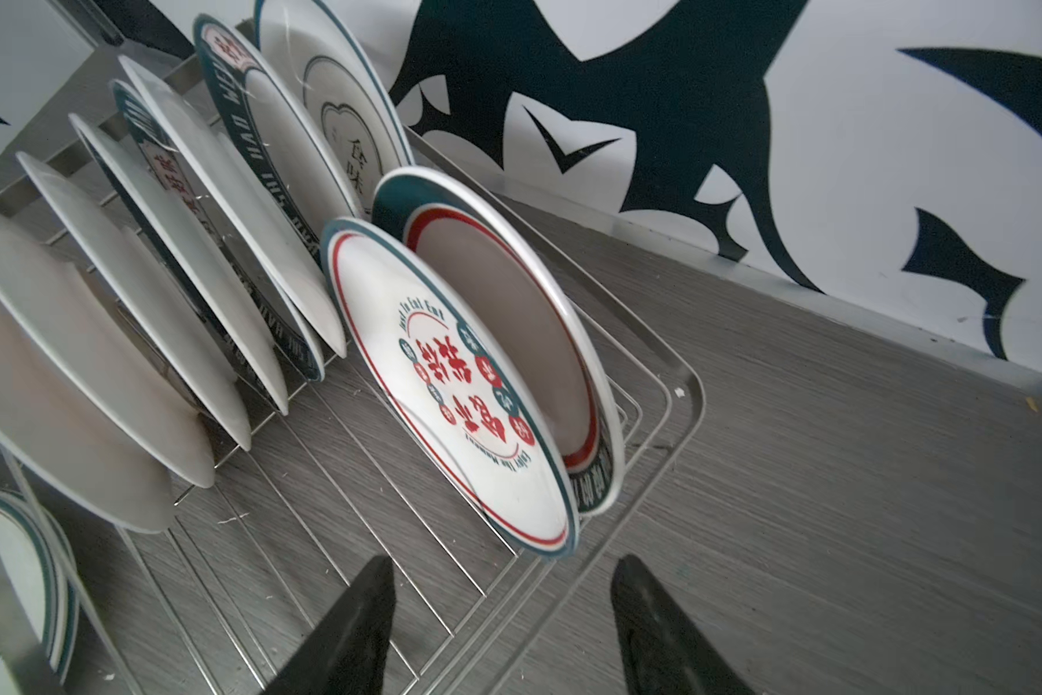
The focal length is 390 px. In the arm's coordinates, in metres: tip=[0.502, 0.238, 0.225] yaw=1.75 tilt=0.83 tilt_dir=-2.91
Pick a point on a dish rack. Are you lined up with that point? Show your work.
Dish rack: pixel (482, 595)
Spot straight below the gripper: (518, 533)
Offset right in the picture ~ -0.028 m
Offset up in the picture ~ -0.040 m
Picture right, in the arm's axes = (cos(yaw), sin(yaw)) = (cos(1.75), sin(1.75)) = (-0.178, 0.984)
Picture up, in the arm's axes = (-sin(yaw), cos(yaw)) = (-0.984, -0.178)
Move = offset right * picture right + offset up * picture up = -0.028 * (-0.178, 0.984) + (-0.040) * (-0.984, -0.178) = (0.044, -0.020) m
New position = tip + move = (0.502, 0.238) + (0.044, -0.020) = (0.546, 0.218) m
Length of the move = sqrt(0.044**2 + (-0.020)**2) = 0.048 m
Lined up (within 0.02 m)? 0.048 >= 0.02, so no
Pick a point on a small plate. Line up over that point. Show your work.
Small plate: pixel (224, 172)
Spot straight below the gripper: (518, 533)
Offset right in the picture ~ -0.128 m
Offset up in the picture ~ 0.149 m
Picture right, in the arm's axes = (cos(yaw), sin(yaw)) = (cos(1.75), sin(1.75)) = (-0.178, 0.984)
Picture up, in the arm's axes = (-sin(yaw), cos(yaw)) = (-0.984, -0.178)
Move = offset right * picture right + offset up * picture up = -0.128 * (-0.178, 0.984) + 0.149 * (-0.984, -0.178) = (-0.124, -0.152) m
New position = tip + move = (0.502, 0.238) + (-0.124, -0.152) = (0.378, 0.086) m
Length of the move = sqrt((-0.124)**2 + (-0.152)**2) = 0.196 m
Lined up to begin with (within 0.02 m)? 0.196 >= 0.02, so no
